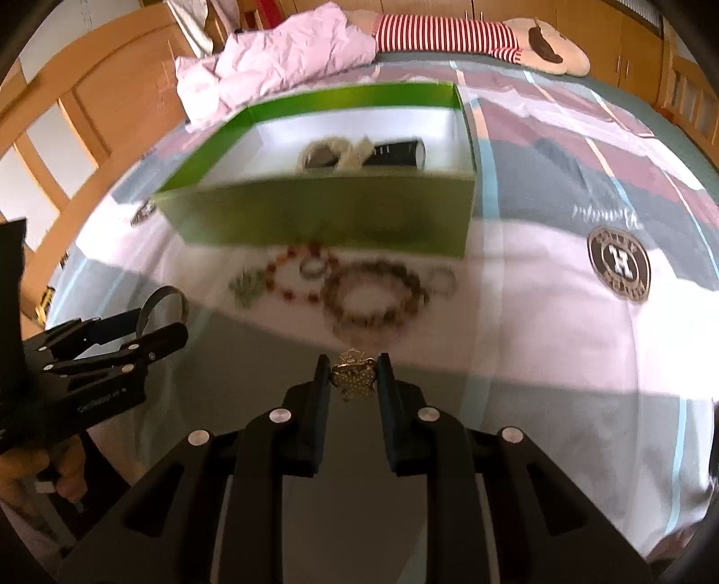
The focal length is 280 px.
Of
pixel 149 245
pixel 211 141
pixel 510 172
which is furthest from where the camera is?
pixel 149 245

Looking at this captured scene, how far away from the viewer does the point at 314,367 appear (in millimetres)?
164

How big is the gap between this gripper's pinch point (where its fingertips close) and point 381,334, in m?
0.043

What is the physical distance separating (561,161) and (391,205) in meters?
0.235

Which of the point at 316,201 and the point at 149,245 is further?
the point at 149,245

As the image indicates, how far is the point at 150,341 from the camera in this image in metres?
0.132

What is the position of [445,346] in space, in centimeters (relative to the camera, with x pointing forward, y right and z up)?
(15.7, 5.3, -3.2)

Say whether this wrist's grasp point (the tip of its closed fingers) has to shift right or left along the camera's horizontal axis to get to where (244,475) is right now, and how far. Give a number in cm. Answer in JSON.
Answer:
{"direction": "left", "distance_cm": 2.6}

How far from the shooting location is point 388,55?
2.053 feet

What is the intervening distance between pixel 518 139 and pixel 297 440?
374mm

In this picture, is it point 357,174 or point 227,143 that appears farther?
point 227,143

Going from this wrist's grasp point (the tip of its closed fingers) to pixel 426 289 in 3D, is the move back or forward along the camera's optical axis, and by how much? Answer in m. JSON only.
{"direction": "forward", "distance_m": 0.050}

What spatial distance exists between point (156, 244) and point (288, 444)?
321mm

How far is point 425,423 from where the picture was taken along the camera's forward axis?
70 mm

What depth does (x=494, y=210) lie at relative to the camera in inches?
8.15

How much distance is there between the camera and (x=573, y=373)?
0.418ft

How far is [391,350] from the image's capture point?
16.2 cm

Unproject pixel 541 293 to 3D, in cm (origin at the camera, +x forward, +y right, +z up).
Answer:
(16.1, 12.9, 0.0)

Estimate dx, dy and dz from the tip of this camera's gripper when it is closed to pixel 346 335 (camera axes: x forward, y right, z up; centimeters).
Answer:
(4.3, -0.7, 1.0)

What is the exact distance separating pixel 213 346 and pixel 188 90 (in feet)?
2.320

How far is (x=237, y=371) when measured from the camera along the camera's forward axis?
0.559 feet

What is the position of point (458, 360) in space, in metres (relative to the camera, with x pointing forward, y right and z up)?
(0.150, 0.059, -0.040)

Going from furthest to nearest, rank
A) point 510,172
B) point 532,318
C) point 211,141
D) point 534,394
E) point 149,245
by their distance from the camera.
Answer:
point 149,245 > point 211,141 > point 510,172 > point 532,318 > point 534,394

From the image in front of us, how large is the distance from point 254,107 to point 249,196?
0.224m

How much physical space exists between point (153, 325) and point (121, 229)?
29.3 cm

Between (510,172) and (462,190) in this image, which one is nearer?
(462,190)

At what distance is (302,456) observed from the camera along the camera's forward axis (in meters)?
0.062
